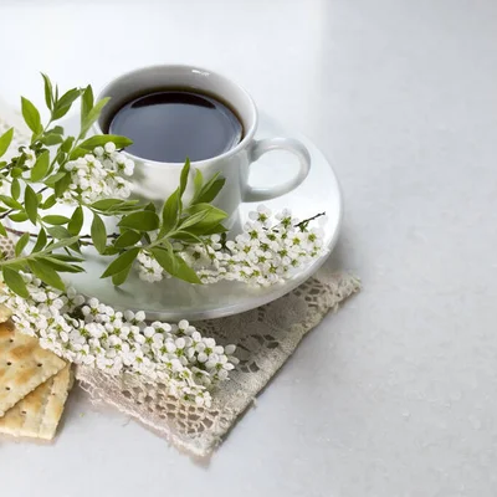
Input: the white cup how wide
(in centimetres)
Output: 6.9
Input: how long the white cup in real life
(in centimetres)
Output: 10.4
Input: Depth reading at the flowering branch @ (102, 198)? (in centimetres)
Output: 56.1
